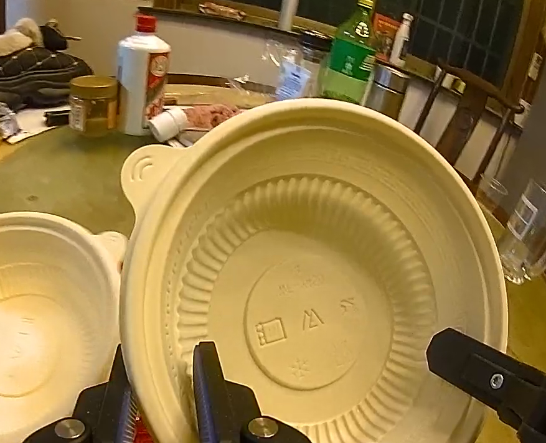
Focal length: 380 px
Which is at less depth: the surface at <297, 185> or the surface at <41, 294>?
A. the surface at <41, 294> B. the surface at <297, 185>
B. the surface at <297, 185>

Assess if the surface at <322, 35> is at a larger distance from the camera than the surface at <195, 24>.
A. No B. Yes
A. No

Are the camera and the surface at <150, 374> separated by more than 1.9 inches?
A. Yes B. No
A. Yes

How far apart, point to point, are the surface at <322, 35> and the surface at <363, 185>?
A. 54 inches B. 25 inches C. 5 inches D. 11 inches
B. 25 inches

